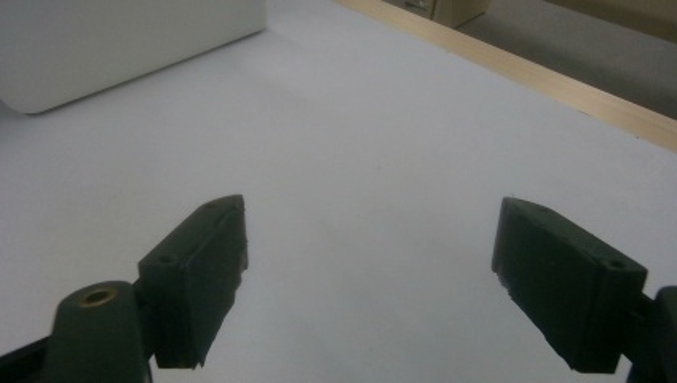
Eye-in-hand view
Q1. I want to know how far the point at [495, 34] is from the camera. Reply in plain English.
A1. The distance between the lens and the point at [495, 34] is 186.5 centimeters.

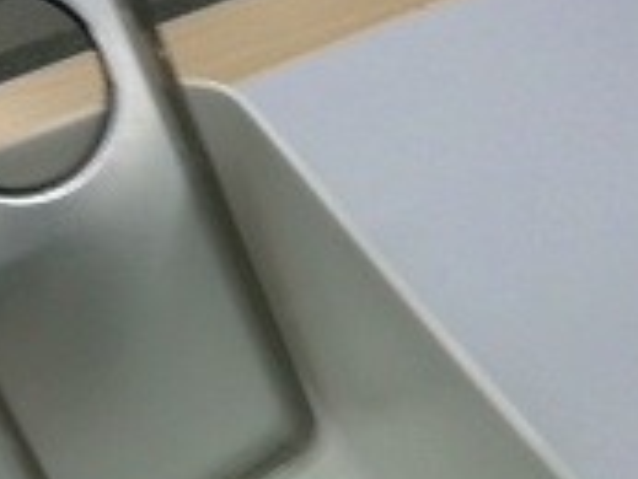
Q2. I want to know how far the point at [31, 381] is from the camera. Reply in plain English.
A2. The distance between the lens and the point at [31, 381] is 20.4 centimeters.

